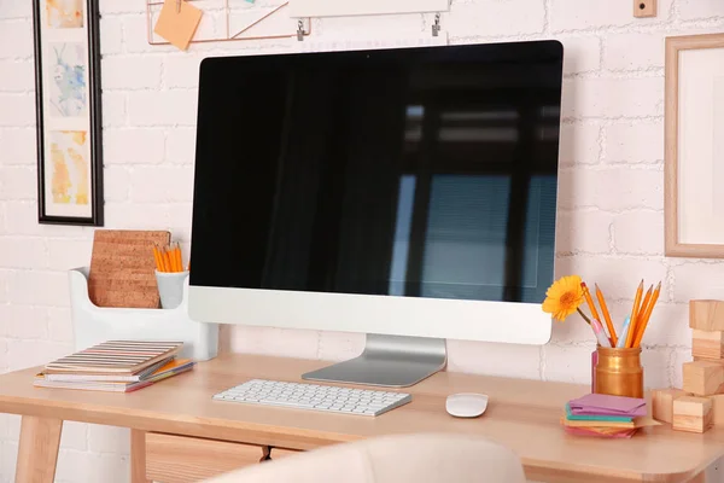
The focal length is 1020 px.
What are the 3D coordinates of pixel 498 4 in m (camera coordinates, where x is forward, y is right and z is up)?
(1.93, 0.26, 0.45)

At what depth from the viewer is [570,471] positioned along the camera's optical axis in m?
1.32

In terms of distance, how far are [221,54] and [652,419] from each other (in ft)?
3.95

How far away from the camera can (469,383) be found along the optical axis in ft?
6.01

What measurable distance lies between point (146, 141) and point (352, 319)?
745 mm

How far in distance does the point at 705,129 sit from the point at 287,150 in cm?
74

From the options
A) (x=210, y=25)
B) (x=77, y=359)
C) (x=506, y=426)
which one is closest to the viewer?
(x=506, y=426)

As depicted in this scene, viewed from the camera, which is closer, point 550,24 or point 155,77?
point 550,24

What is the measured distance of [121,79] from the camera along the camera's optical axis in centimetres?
229

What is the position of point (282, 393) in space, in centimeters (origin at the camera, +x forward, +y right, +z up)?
(167, -13, -25)

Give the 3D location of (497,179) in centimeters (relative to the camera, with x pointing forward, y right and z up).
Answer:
(173, 23, 11)

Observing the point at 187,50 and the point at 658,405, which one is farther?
the point at 187,50

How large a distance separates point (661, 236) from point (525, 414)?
1.52 feet

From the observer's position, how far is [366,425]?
1502 millimetres

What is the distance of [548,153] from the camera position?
5.56ft

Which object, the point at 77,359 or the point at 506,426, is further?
the point at 77,359

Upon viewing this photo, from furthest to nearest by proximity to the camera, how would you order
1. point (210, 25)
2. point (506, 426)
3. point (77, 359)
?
point (210, 25) > point (77, 359) > point (506, 426)

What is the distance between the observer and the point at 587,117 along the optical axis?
73.4 inches

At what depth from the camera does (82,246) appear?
7.74 feet

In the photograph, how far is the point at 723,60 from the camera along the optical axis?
5.72ft

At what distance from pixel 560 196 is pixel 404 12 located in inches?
18.4

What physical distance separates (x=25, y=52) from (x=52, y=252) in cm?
48

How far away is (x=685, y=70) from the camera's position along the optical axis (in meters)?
1.78
